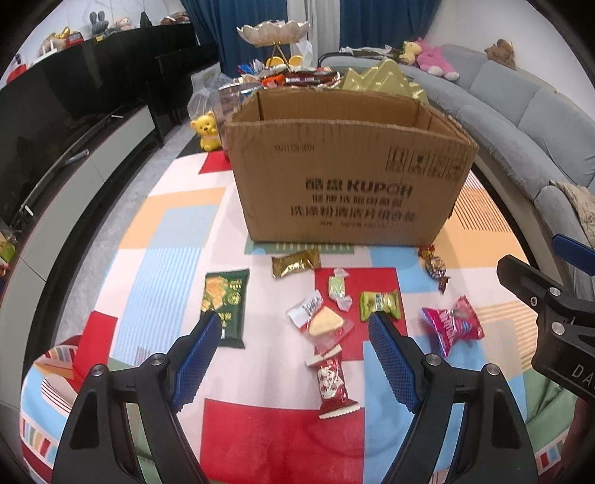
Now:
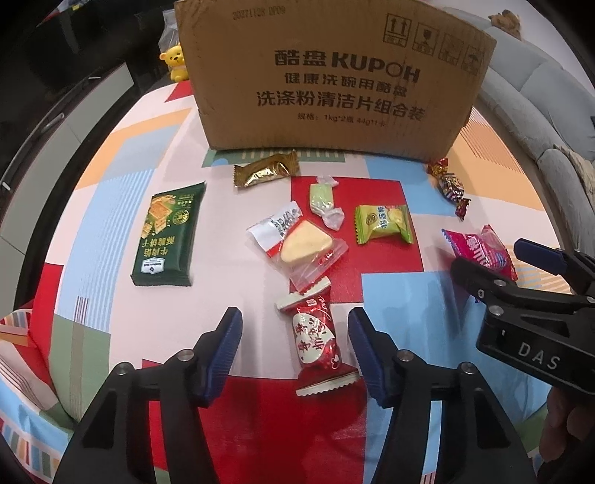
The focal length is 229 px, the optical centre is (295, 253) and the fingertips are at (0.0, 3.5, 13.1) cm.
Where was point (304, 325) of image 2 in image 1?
[325, 376]
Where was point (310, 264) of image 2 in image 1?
[328, 337]
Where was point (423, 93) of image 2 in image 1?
[414, 202]
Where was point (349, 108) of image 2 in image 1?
[358, 217]
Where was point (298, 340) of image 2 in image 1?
[321, 385]
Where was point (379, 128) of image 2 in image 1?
[380, 229]
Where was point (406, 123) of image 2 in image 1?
[401, 224]
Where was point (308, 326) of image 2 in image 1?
[327, 376]
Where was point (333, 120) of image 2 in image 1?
[346, 226]
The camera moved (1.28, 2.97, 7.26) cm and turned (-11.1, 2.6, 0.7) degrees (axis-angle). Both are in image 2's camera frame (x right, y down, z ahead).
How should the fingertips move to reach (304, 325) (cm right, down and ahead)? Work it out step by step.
In image 1: (325, 376)
Lens distortion: too large to triangulate
Depth ≈ 11.4 cm
Right of the camera = (x − centre x) × depth ÷ focal length = (304 − 295) × 11.4 ÷ 229 = 0.4 cm
Down from the camera = (y − centre y) × depth ÷ focal length = (325 − 253) × 11.4 ÷ 229 = 3.6 cm
Offset = (right, down, depth) − fingertips = (0.4, 3.6, 11.4) − (0.0, 3.5, 13.1) = (0.4, 0.1, -1.7) cm
Would closing now pinch that exact spot? yes
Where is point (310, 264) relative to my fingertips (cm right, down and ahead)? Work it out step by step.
In image 1: (328, 337)
Lens distortion: too large to triangulate
Depth ≈ 13.7 cm
Right of the camera = (x − centre x) × depth ÷ focal length = (310 − 295) × 13.7 ÷ 229 = 0.9 cm
Down from the camera = (y − centre y) × depth ÷ focal length = (264 − 253) × 13.7 ÷ 229 = 0.7 cm
Offset = (right, down, depth) − fingertips = (0.9, 0.7, 13.7) − (0.0, 3.5, 13.1) = (0.9, -2.8, 0.6) cm
Would closing now pinch that exact spot? no
